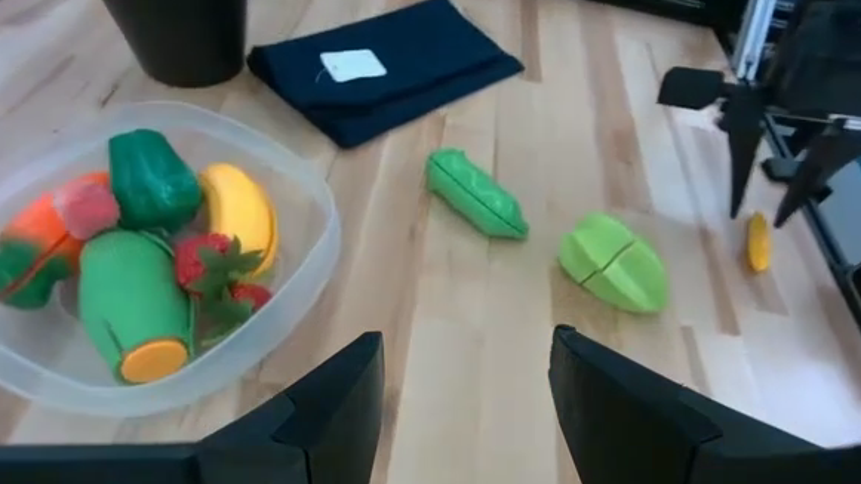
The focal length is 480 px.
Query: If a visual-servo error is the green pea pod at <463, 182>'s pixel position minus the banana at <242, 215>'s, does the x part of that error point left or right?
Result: right
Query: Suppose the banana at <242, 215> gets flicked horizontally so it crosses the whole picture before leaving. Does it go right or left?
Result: right
